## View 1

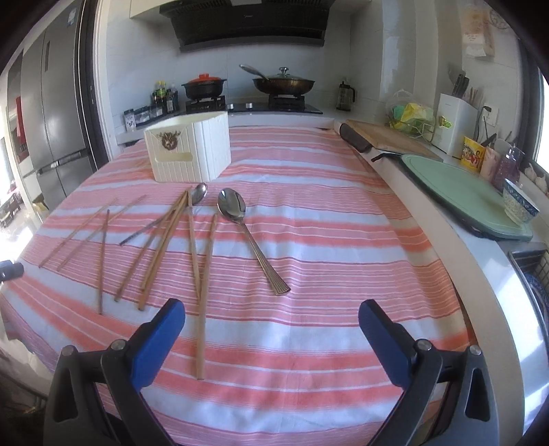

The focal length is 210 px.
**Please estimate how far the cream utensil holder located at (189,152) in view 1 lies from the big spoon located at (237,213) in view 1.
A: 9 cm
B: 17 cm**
B

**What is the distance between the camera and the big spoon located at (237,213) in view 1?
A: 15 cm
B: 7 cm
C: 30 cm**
C

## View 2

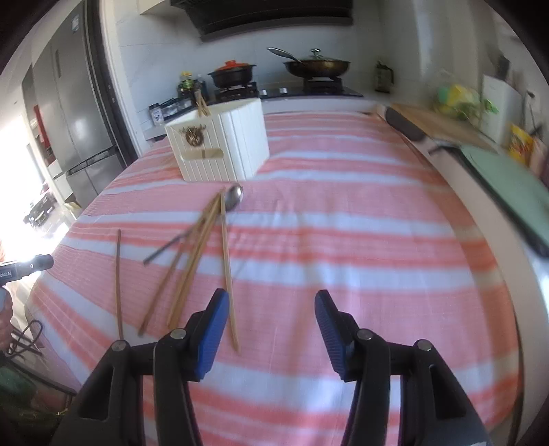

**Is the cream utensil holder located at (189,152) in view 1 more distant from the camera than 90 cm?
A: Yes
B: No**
B

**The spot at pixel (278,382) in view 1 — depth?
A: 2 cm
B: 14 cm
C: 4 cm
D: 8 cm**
B

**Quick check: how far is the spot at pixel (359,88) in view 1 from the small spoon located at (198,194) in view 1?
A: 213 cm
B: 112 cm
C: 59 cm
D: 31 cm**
B

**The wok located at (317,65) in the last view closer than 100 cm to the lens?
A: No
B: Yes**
B

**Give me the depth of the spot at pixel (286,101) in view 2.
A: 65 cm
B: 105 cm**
A

